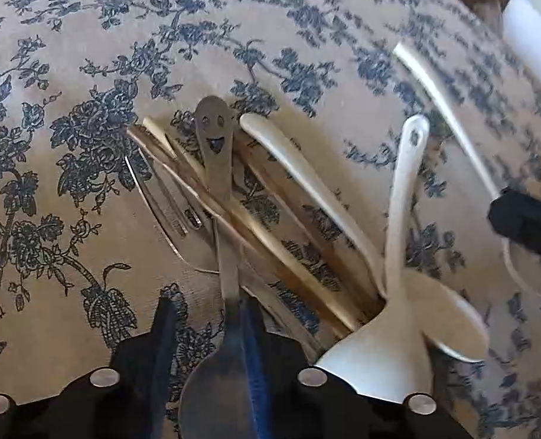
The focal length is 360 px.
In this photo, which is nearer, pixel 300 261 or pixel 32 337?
pixel 32 337

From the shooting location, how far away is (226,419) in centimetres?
10.7

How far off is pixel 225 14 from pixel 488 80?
0.235 metres

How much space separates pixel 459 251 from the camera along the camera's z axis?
0.574ft

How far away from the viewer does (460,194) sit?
0.632ft

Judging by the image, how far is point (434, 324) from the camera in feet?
0.441

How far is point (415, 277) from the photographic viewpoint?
0.153 m

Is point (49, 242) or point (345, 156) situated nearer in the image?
point (49, 242)

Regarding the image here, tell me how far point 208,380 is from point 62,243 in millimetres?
80

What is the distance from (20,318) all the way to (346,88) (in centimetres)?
20.8

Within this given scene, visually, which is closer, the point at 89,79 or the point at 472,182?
the point at 89,79

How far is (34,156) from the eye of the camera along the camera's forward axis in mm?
143

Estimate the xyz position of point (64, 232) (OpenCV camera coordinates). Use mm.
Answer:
(-84, 5, 133)

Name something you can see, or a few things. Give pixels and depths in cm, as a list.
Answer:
- metal fork [169, 207]: 14.8 cm
- metal spoon [228, 402]: 11.0 cm

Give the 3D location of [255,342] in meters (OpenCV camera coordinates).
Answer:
(-0.003, 0.033, 0.094)

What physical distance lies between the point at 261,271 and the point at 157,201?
0.053 m

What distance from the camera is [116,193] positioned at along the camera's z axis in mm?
144

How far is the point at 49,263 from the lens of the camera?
0.409 ft
